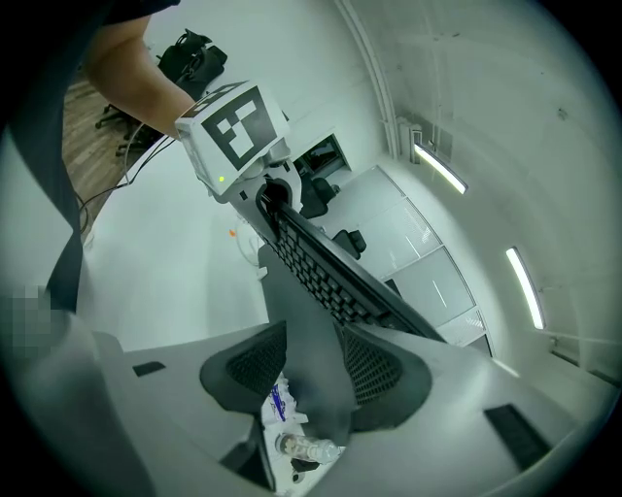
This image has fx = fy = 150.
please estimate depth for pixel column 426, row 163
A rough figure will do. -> Around 2.6 m
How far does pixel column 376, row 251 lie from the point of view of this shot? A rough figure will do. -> Around 2.8 m
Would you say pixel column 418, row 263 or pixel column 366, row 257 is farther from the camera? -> Pixel column 366, row 257
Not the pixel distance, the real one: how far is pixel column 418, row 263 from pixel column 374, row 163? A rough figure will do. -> Around 2.7 m
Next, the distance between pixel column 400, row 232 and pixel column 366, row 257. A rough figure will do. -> Around 0.9 m
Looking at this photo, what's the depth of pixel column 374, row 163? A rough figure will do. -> Around 3.4 m
